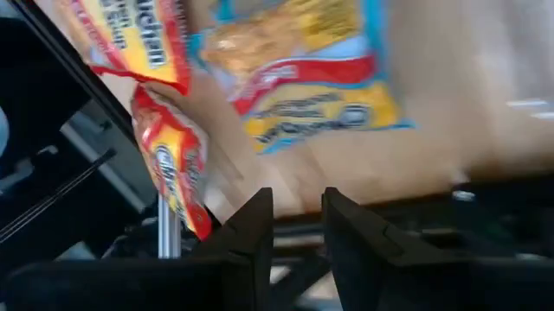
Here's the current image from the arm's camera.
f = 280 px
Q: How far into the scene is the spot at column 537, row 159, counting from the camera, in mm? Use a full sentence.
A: Relative to the camera, the spot at column 537, row 159 sits at a depth of 206mm.
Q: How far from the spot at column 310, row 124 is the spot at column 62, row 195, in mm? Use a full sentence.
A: The distance of the spot at column 62, row 195 from the spot at column 310, row 124 is about 1977mm.
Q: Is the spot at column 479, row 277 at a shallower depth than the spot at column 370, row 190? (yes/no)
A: Yes.
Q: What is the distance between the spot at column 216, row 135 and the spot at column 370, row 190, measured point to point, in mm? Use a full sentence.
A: The direct distance between the spot at column 216, row 135 and the spot at column 370, row 190 works out to 169mm.
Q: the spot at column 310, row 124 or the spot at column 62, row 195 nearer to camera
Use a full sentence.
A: Looking at the spot at column 310, row 124 and the spot at column 62, row 195, what sits nearer the lens is the spot at column 310, row 124.
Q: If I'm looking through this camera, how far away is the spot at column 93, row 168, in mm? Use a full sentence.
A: Looking through the camera, the spot at column 93, row 168 is about 1810mm away.
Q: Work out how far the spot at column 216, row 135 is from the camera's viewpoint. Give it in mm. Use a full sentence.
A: Along the camera's viewing axis, the spot at column 216, row 135 is 302mm out.
